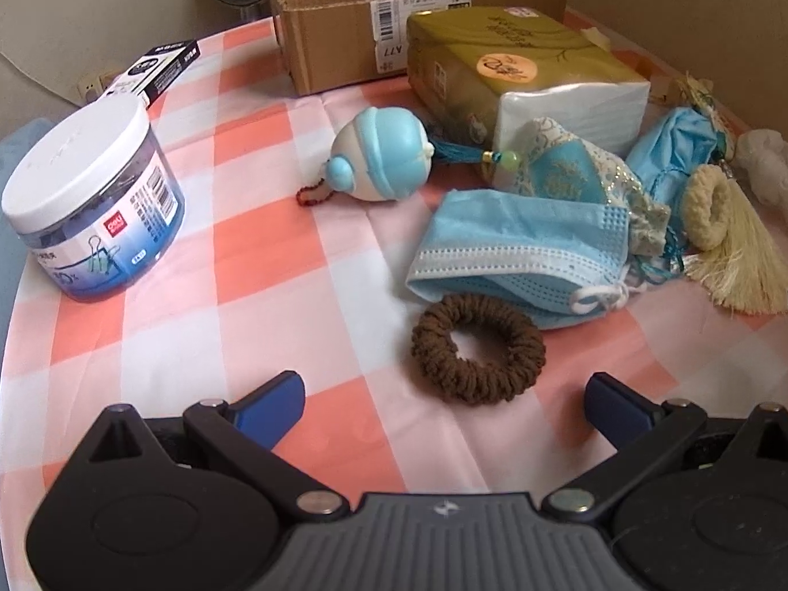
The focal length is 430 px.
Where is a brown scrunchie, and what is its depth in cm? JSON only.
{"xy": [471, 382], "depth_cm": 13.9}
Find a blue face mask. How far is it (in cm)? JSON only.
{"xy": [554, 257], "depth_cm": 15.2}
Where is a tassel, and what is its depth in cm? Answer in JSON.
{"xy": [746, 275], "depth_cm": 18.0}
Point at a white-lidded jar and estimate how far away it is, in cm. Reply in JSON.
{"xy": [93, 200], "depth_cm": 14.3}
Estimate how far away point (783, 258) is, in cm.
18.9
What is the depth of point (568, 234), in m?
0.163
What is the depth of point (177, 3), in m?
0.852
